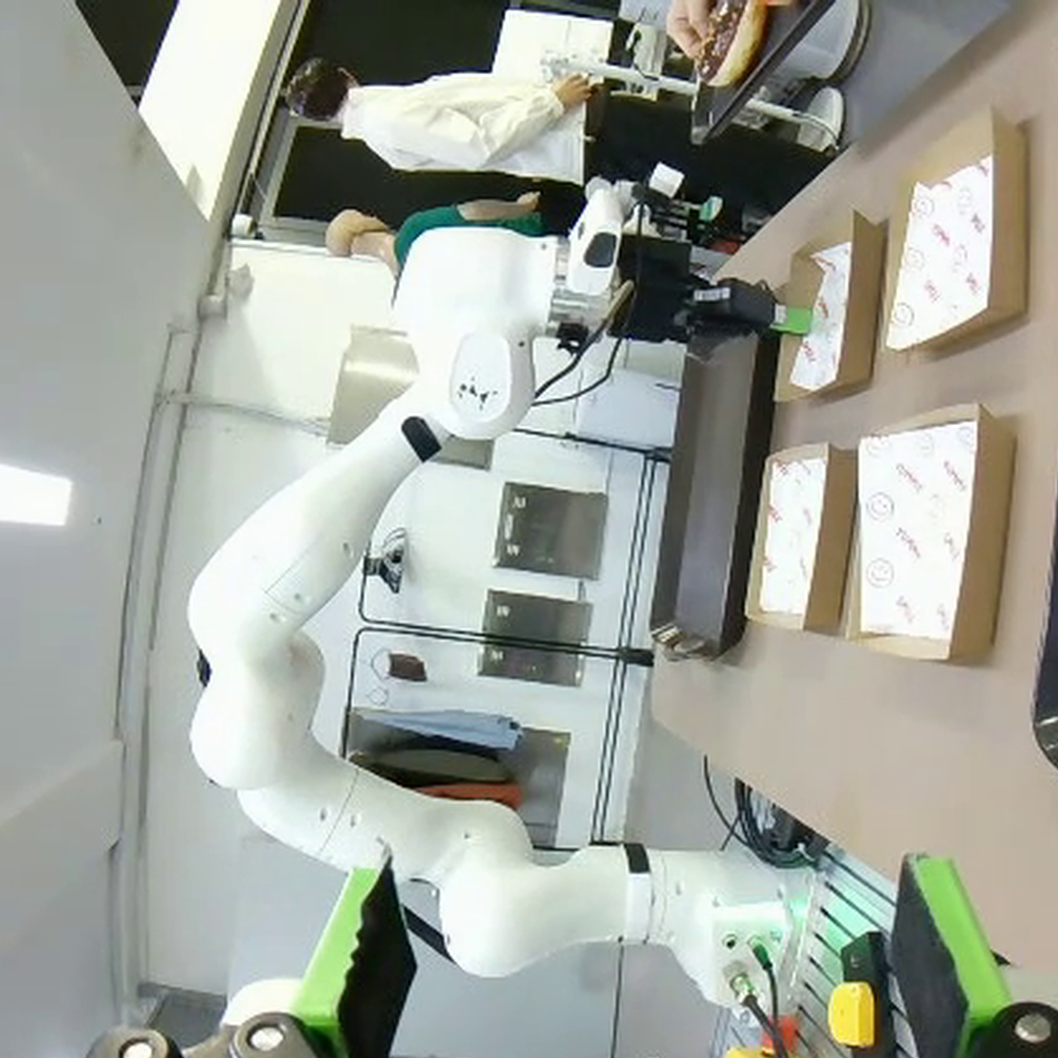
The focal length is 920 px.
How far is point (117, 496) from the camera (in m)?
3.402
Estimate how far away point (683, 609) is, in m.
1.068
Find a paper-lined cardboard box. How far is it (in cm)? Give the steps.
Pixel: (809, 491)
Edges: (791, 626), (816, 446)
Span in the image = sqrt((816 - 791)^2 + (626 - 446)^2) = 182 px
Real span ≈ 14.4 cm
Distance = focal length * real span / span in the image = 920 * 14.4 / 182 = 72.8 cm
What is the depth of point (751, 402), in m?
0.847
